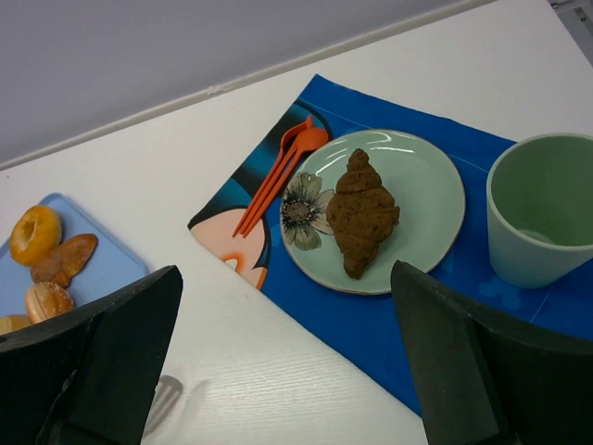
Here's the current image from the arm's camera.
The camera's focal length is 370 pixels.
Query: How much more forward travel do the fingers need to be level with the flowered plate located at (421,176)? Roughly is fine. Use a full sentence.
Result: In the pointing direction, the distance still to close between the jaws and the flowered plate located at (421,176) is 21 centimetres.
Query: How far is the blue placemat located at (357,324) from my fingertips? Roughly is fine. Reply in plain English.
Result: Distance from the fingertips to the blue placemat located at (357,324): 23 centimetres.
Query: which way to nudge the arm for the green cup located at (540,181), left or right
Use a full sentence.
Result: To bring the tool in line with the green cup located at (540,181), nudge it right.
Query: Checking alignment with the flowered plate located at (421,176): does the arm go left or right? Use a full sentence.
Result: In the photo, the flowered plate located at (421,176) is found to the right of the gripper.
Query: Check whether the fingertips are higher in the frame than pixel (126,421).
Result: Yes.
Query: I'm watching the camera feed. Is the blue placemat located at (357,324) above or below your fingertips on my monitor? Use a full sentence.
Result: In the 2D image, the blue placemat located at (357,324) is below the fingertips.
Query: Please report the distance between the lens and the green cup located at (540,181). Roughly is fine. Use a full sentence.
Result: The green cup located at (540,181) lies at roughly 28 centimetres from the camera.
